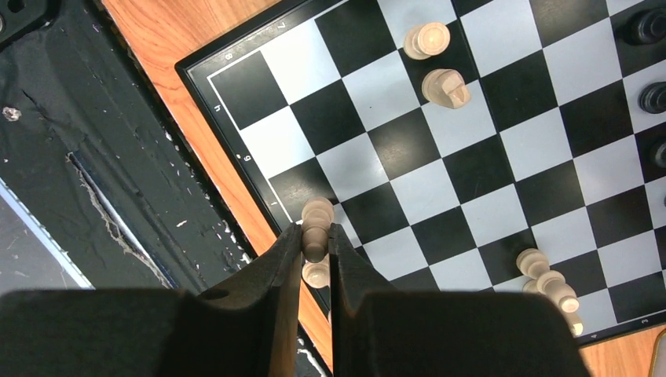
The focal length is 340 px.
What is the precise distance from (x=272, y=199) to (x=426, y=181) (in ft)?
0.297

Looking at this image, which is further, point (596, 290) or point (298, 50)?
point (596, 290)

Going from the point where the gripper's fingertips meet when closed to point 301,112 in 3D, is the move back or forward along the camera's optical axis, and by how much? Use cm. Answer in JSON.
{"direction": "forward", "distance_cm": 3.5}

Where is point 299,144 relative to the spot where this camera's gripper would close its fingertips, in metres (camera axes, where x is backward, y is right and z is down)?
(-0.041, -0.011, -0.043)

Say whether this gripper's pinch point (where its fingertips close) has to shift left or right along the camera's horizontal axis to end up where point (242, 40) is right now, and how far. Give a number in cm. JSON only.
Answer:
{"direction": "left", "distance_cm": 3.9}

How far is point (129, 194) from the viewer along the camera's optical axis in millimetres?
223

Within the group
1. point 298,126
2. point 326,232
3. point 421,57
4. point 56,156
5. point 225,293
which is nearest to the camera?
point 225,293

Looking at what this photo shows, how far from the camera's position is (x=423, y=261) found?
0.695 ft

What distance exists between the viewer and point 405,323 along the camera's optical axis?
3.2 cm

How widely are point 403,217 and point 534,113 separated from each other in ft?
0.294

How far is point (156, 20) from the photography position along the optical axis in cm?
18.6

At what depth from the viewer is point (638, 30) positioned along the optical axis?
6.23 inches

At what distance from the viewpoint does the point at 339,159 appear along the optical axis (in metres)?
0.191

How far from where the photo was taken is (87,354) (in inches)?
1.18

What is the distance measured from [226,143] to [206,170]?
34 millimetres

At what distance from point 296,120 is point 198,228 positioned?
4.18 inches

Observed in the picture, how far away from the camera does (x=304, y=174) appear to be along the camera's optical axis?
196 millimetres

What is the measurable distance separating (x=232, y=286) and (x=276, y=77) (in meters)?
0.128

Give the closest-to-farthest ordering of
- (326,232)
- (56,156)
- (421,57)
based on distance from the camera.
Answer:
1. (326,232)
2. (421,57)
3. (56,156)

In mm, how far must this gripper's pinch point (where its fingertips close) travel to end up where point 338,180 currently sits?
53

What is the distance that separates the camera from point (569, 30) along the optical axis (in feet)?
0.535

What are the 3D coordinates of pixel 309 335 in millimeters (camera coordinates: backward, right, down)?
(-258, -15, 114)

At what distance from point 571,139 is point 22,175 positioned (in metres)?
0.333

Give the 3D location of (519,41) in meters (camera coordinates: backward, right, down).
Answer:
(-0.166, 0.094, -0.072)

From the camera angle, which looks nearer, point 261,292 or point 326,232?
point 261,292

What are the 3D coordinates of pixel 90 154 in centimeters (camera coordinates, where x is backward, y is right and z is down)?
(-21.4, -15.3, -2.1)

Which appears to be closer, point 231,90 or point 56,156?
point 231,90
